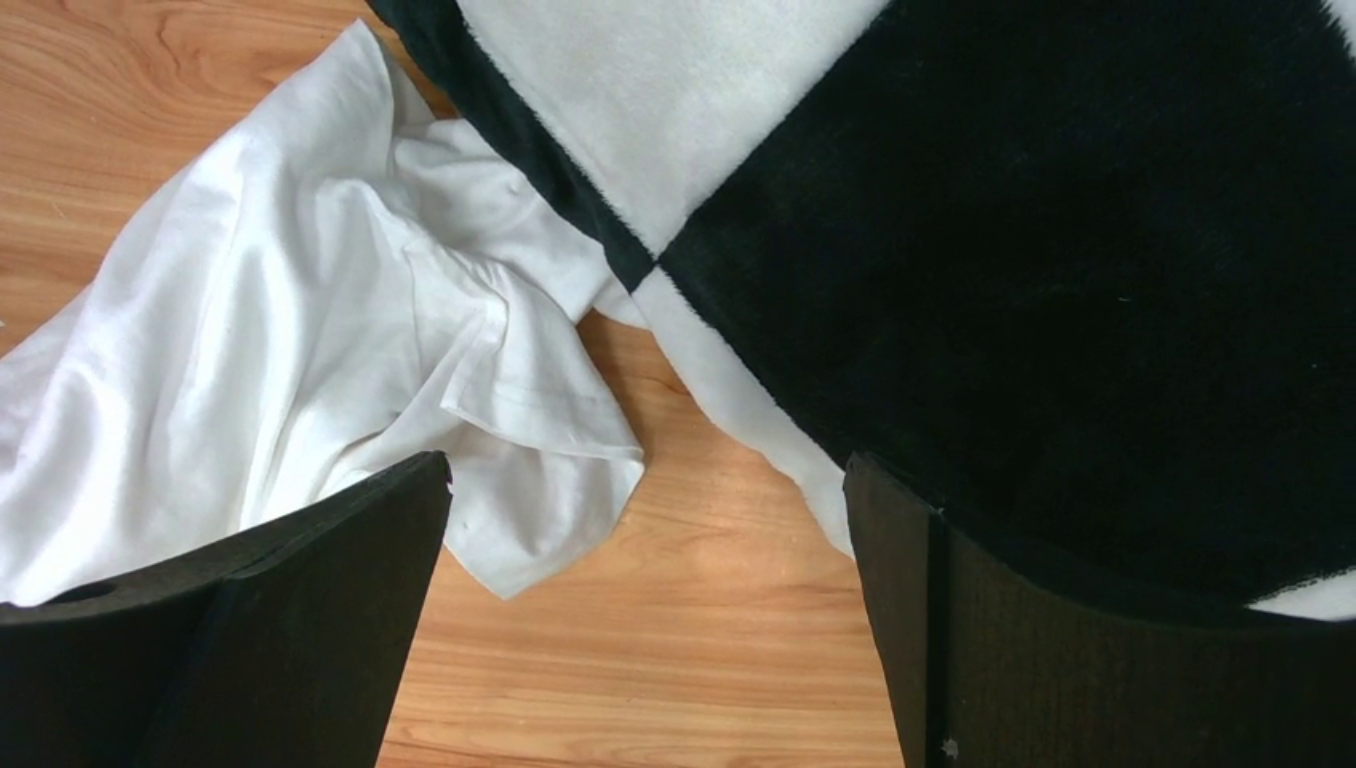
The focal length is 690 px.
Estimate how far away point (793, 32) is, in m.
0.13
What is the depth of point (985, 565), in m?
0.09
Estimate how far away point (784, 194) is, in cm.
15.4
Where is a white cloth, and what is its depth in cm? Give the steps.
Position in the image: (317, 328)
Edge pixels: (58, 315), (589, 306)
Apparent size = √((589 - 58)² + (315 - 306)²) = 531 px
Real size ≈ 19.8 cm
Distance = focal length × real size / apparent size = 690 × 19.8 / 531 = 25.7 cm
